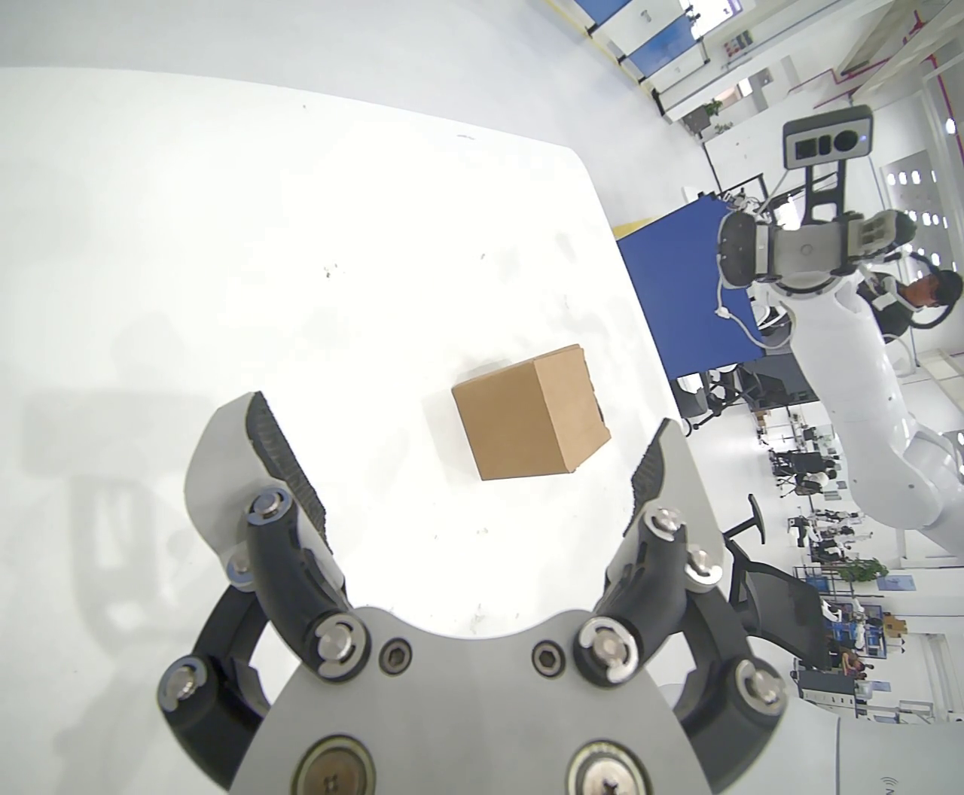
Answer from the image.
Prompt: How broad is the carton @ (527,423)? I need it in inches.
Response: 4.4

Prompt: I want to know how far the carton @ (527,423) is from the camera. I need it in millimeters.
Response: 265

